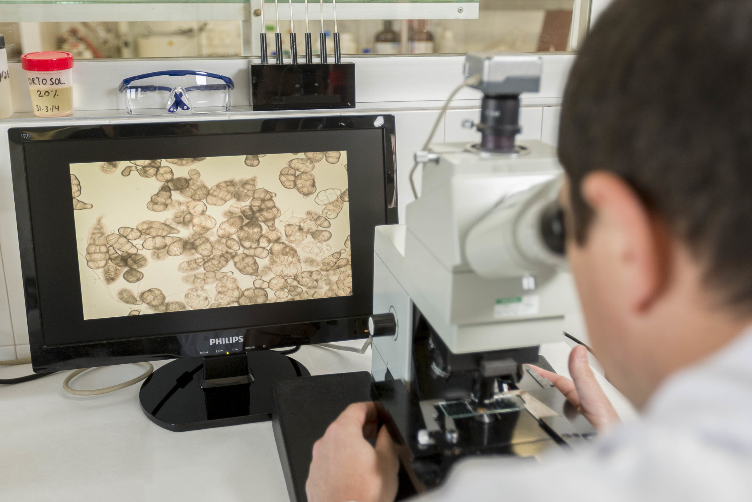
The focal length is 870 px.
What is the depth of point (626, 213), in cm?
59.6
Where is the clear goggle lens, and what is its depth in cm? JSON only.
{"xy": [176, 95], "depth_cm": 112.4}
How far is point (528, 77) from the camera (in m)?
0.746
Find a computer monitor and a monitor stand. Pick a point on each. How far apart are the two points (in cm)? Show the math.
Computer monitor: pixel (201, 248), depth ≈ 103.1 cm
Monitor stand: pixel (216, 389), depth ≈ 107.2 cm
Offset in the image plane ≈ 17.4 cm
Depth offset = 107.2 − 103.1 = 4.1 cm
Distance = √(offset in the image plane² + depth offset²) = √(17.4² + 4.1²) = 17.9 cm
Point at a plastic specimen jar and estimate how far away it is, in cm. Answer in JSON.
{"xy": [50, 82], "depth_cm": 108.2}
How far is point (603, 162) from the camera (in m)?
0.612
